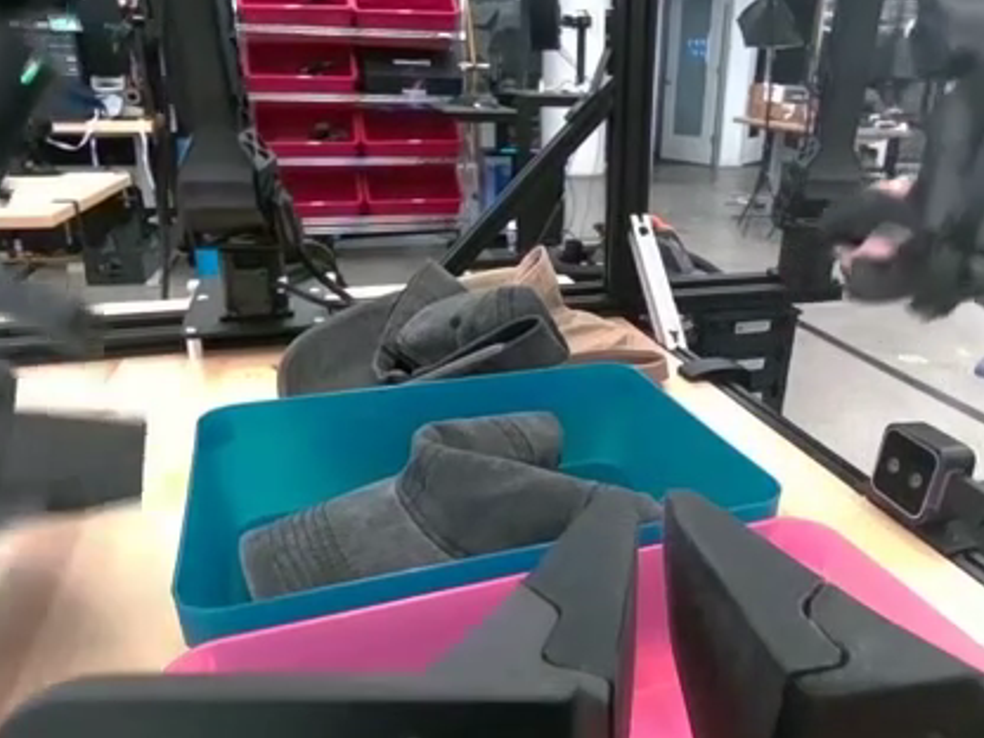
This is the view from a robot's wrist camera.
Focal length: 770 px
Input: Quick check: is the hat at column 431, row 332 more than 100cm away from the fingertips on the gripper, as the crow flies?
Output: No
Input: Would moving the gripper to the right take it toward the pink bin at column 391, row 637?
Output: No
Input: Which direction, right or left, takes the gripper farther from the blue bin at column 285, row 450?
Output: Right
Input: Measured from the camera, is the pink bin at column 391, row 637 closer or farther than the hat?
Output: Closer
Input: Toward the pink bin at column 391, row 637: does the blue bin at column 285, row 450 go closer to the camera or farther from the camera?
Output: Closer
